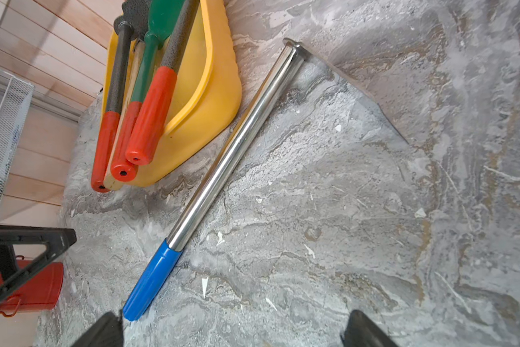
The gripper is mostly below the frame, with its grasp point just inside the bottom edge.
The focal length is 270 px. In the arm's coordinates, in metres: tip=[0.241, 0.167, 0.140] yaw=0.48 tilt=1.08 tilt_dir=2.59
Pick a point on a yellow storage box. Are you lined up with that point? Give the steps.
Yellow storage box: pixel (219, 75)
Spot straight below the gripper: (368, 313)
Gap right in the picture ≈ -0.094 m
Gap up in the picture ≈ 0.208 m
Picture right, in the arm's axes = (cos(yaw), sin(yaw)) = (cos(0.48), sin(0.48)) = (0.887, 0.462)
Picture up, in the arm's axes = (-sin(yaw), cos(yaw)) = (-0.462, 0.887)
Move = gap right × picture right + gap up × picture up = -0.094 × (0.887, 0.462) + 0.208 × (-0.462, 0.887) = (-0.179, 0.141) m
Goal = tip + move = (0.241, 0.167) + (-0.179, 0.141) = (0.062, 0.308) m
Length of the move = √((-0.179)² + 0.141²) = 0.228 m
Lined up (within 0.02 m)? 0.228 ≥ 0.02, so no
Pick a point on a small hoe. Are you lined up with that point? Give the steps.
Small hoe: pixel (226, 153)
Spot straight below the gripper: (368, 313)
Gap right in the picture ≈ -0.112 m
Gap up in the picture ≈ 0.140 m
Picture right, in the arm's axes = (cos(yaw), sin(yaw)) = (cos(0.48), sin(0.48)) = (0.887, 0.462)
Picture up, in the arm's axes = (-sin(yaw), cos(yaw)) = (-0.462, 0.887)
Move = gap right × picture right + gap up × picture up = -0.112 × (0.887, 0.462) + 0.140 × (-0.462, 0.887) = (-0.164, 0.072) m
Goal = tip + move = (0.241, 0.167) + (-0.164, 0.072) = (0.077, 0.239) m
Length of the move = √((-0.164)² + 0.072²) = 0.179 m
Lined up (within 0.02 m)? 0.179 ≥ 0.02, so no
